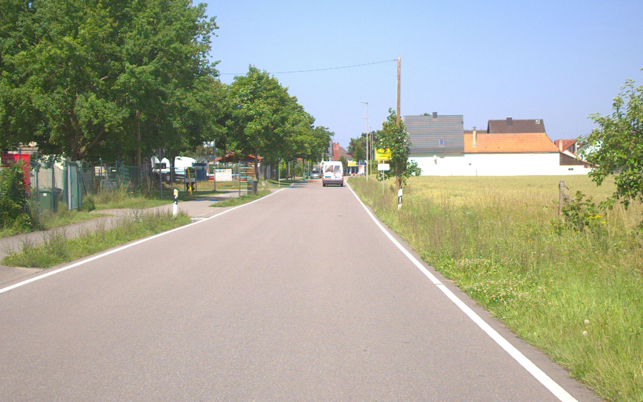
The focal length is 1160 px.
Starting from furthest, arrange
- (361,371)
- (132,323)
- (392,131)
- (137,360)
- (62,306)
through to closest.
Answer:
(392,131), (62,306), (132,323), (137,360), (361,371)

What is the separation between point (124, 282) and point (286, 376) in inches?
305

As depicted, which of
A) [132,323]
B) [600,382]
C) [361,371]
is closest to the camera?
[600,382]

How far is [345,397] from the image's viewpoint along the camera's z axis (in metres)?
8.07

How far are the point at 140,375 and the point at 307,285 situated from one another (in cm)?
735

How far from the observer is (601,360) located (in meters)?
8.83

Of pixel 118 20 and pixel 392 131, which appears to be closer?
pixel 118 20

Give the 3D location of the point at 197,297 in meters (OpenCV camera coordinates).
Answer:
(-1.54, 1.19, 14.41)

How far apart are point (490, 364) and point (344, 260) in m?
11.0

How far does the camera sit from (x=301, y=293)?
1499cm

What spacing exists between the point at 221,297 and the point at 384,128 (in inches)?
1824

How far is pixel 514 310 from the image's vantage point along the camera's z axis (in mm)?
12555

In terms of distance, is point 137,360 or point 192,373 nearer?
point 192,373

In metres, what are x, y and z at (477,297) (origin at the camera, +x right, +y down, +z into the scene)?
(1.97, 1.21, 14.62)

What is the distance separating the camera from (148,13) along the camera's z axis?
59.8 metres

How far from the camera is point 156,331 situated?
11.3 metres

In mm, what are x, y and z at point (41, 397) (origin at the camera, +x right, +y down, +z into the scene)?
(-1920, 1337, 7955)

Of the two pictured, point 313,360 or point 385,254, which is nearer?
point 313,360

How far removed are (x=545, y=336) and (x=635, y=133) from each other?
9437mm

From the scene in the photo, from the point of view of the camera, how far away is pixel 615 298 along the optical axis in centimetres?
1201

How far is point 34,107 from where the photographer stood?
187 feet

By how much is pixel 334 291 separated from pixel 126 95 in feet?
153

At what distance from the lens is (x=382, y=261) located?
20.5 meters
